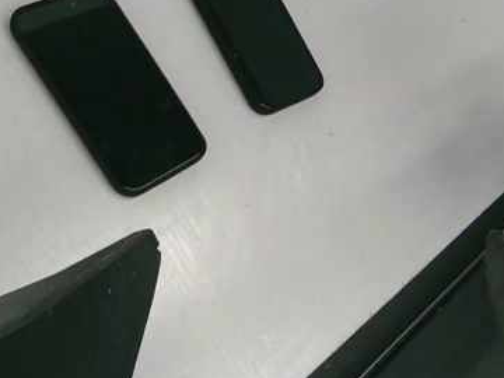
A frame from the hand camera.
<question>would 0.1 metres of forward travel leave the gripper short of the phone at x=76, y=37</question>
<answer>yes</answer>
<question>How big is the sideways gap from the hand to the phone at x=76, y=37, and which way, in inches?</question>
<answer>Around 6.9 inches left.</answer>
